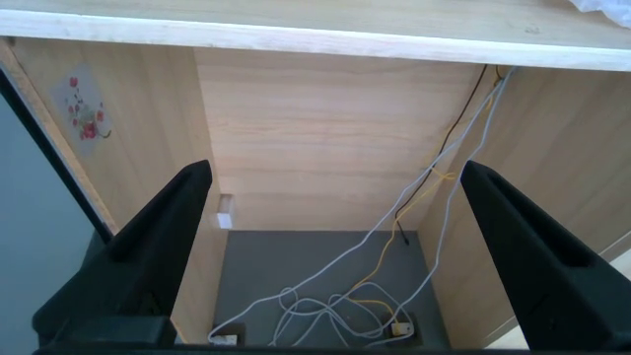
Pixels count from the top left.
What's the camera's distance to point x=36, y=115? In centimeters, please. 28 cm
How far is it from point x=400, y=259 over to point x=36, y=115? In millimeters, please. 1115 mm
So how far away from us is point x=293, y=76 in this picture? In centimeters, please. 79 cm
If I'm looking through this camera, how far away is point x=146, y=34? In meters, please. 0.22 m
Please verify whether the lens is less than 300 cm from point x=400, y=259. yes
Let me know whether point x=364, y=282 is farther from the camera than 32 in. yes
